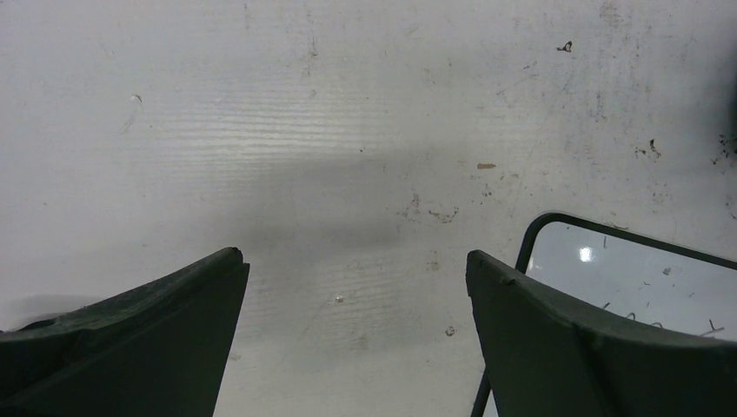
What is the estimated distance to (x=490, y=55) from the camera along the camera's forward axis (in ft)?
0.758

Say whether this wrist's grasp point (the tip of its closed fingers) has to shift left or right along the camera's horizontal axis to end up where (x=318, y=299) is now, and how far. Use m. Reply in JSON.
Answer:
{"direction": "left", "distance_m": 0.024}

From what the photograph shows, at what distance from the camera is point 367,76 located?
0.219 metres

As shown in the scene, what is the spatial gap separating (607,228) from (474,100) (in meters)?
0.131

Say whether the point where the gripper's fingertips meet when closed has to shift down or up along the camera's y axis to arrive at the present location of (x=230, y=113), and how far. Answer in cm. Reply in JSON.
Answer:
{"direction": "up", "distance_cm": 7.2}

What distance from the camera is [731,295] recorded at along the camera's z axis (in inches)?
11.28

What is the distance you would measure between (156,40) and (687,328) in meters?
0.407

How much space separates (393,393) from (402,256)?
0.092 meters

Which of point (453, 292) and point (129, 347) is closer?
point (129, 347)

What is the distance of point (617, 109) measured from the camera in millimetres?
251

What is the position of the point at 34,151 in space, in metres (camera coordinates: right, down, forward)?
(-0.172, -0.032, 0.193)

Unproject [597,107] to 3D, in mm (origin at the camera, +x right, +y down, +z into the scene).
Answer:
(154, -71, 248)

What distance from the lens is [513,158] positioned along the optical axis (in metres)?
0.242

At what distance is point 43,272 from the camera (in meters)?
0.200

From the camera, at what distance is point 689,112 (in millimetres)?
262

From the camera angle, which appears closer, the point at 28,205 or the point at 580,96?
the point at 28,205

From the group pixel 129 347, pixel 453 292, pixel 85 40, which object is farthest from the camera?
pixel 453 292

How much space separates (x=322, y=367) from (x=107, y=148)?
0.574 feet

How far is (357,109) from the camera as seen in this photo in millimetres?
220

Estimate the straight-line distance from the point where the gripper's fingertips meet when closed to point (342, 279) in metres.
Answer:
0.085

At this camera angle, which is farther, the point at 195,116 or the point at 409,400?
the point at 409,400

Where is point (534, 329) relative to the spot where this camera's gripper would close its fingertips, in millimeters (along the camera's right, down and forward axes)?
(44, 10, -62)

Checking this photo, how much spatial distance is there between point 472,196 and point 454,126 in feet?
0.150

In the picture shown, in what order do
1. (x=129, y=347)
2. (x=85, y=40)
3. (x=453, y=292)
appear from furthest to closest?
1. (x=453, y=292)
2. (x=85, y=40)
3. (x=129, y=347)

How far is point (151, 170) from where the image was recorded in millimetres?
204

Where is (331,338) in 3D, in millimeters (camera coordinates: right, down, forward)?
(-22, 78, 234)

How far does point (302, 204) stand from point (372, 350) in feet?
0.339
